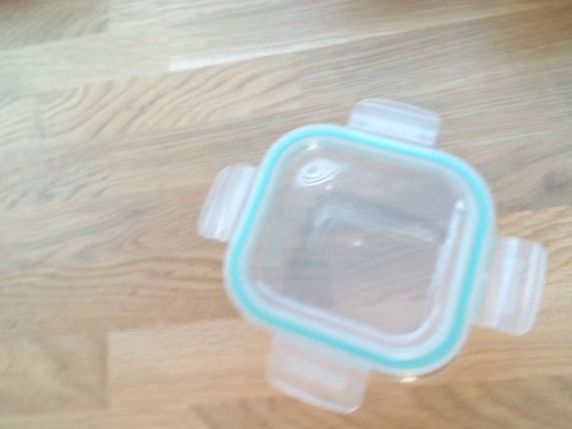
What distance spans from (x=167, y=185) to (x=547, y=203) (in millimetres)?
252

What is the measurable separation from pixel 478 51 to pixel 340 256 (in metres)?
0.18

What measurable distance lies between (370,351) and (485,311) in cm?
7.4

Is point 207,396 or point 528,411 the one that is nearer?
point 528,411

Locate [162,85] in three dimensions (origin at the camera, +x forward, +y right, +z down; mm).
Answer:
(412, -100, -102)

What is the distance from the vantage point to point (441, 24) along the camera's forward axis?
1.287 feet

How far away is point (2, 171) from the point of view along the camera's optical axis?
40.5cm

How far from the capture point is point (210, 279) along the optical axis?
35.2 centimetres

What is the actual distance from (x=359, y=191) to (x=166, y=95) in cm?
16.7

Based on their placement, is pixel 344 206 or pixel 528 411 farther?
pixel 344 206

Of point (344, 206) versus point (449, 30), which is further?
point (449, 30)

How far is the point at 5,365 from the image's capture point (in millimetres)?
351

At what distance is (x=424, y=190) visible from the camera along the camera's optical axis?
351mm

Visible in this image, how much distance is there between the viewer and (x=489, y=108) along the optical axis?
1.194ft

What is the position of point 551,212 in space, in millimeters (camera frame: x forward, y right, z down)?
(336, 160, -4)

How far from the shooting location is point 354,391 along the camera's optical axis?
31.5 centimetres

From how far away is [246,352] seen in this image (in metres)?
0.33

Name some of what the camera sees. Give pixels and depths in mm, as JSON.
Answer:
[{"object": "lid", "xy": [357, 246], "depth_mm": 345}]
